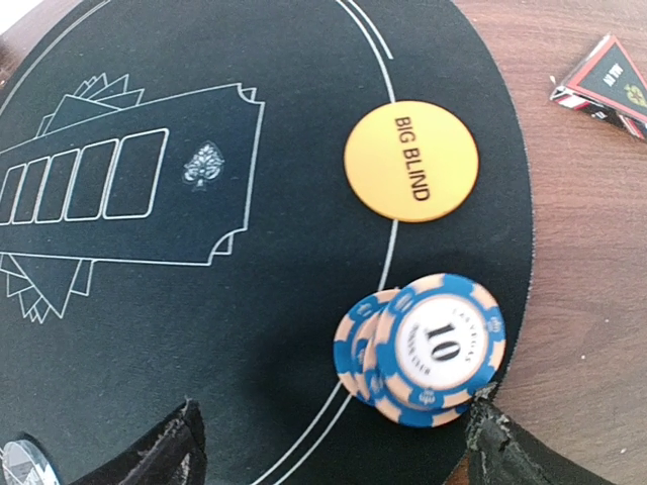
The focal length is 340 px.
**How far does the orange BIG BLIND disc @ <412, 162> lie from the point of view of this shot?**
Estimated at 118 mm.

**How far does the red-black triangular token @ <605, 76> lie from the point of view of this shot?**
Estimated at 107 mm.

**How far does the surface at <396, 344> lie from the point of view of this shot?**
Estimated at 91 mm.

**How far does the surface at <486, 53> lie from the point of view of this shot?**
Estimated at 128 mm.

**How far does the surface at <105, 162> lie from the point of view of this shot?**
Estimated at 154 mm.

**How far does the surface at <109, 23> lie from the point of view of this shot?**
Estimated at 197 mm.

